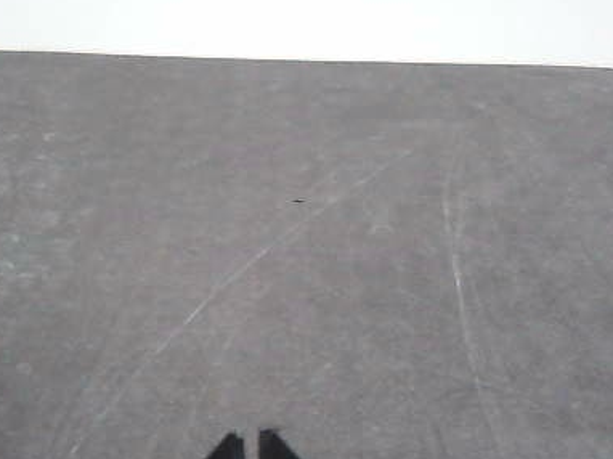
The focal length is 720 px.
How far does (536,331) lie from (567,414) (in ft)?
0.19

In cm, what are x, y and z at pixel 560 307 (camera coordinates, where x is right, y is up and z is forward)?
(12.8, -4.0, 37.7)

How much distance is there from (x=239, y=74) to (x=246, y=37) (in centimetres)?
5.0

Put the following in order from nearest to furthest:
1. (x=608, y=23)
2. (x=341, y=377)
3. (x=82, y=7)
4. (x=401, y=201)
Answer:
(x=341, y=377) → (x=401, y=201) → (x=82, y=7) → (x=608, y=23)

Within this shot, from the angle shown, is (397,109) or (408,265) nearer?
(408,265)

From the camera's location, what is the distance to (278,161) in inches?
19.79

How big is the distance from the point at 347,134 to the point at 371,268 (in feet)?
0.61

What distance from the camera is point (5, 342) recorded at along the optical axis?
31.1 cm

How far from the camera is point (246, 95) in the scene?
612mm

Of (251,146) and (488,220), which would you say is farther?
(251,146)

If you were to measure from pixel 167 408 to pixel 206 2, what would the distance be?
1.558 ft

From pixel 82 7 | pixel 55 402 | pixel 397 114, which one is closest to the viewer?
pixel 55 402

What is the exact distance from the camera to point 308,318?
0.35m

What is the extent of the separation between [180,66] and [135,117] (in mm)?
131

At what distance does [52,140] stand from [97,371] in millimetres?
251

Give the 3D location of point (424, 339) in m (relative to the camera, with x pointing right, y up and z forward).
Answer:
(0.055, -0.052, 0.343)

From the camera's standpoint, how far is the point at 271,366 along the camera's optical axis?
1.035ft

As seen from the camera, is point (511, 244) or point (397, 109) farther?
point (397, 109)

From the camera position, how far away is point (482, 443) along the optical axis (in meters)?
0.29

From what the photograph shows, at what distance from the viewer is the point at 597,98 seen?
2.205 feet

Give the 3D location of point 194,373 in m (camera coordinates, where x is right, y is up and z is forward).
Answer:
(-0.048, -0.062, 0.306)

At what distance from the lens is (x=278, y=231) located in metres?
0.42

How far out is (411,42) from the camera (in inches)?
27.89
